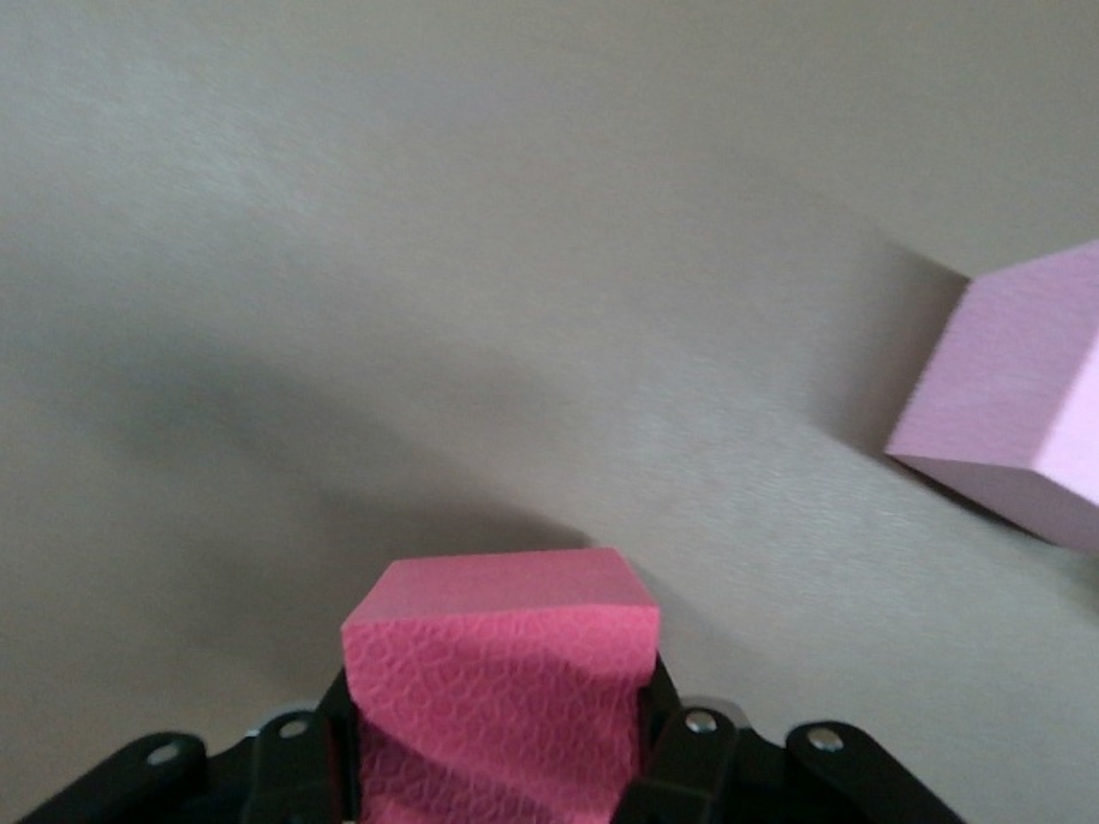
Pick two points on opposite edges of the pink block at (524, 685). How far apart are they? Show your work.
Real size ≈ 5.6 cm
Edge pixels: (349, 685), (643, 685)
Apparent size = 643 − 349 = 294 px
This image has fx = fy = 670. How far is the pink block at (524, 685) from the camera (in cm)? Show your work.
Depth = focal length × real size / apparent size = 670 × 5.6 / 294 = 12.8 cm
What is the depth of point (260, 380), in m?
0.194
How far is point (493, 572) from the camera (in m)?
0.157
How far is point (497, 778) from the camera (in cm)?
12.5
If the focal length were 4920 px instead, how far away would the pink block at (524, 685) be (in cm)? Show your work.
Depth = focal length × real size / apparent size = 4920 × 5.6 / 294 = 93.7 cm
